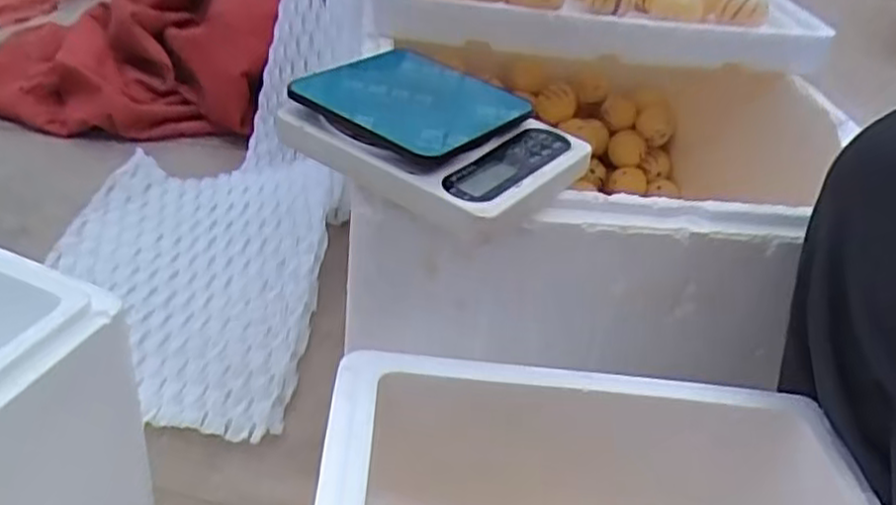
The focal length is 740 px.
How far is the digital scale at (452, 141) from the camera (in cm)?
47.4
